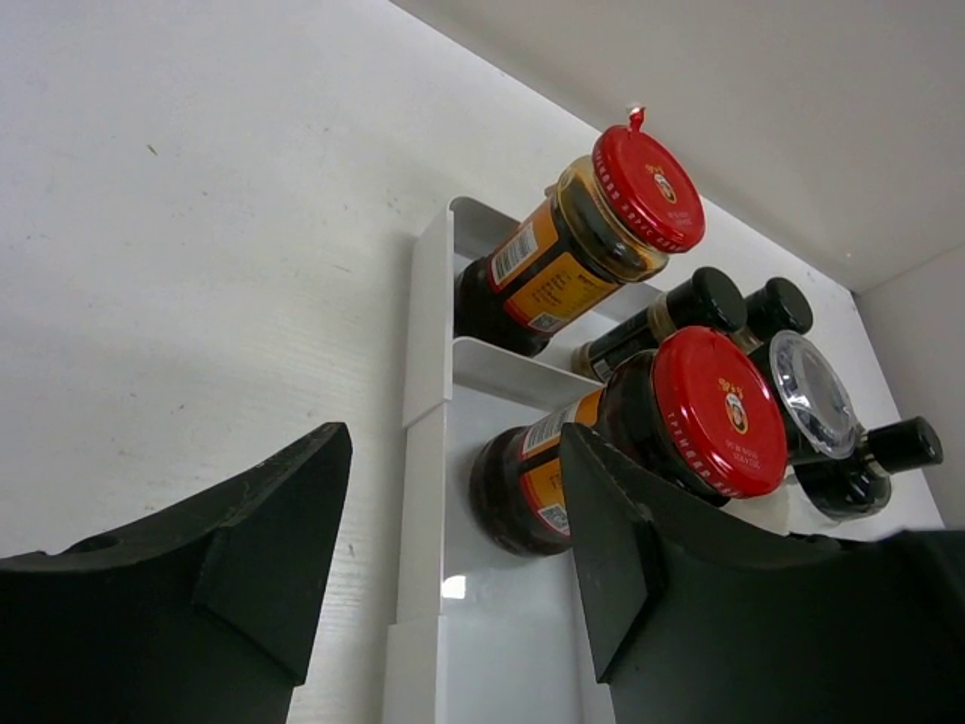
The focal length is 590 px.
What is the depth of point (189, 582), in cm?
7.0
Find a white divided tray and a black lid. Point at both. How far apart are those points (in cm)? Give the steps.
White divided tray: pixel (487, 637), depth ~ 27.2 cm
Black lid: pixel (902, 445), depth ~ 28.9 cm
Gap across the image ~ 22.4 cm
Depth gap = 28.9 - 27.2 = 1.7 cm
Distance = sqrt(gap across the image**2 + depth gap**2) = sqrt(22.4**2 + 1.7**2) = 22.5 cm
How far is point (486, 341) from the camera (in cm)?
32.6
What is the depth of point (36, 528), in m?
0.199
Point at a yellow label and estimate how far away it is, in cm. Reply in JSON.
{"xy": [564, 290], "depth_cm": 28.9}
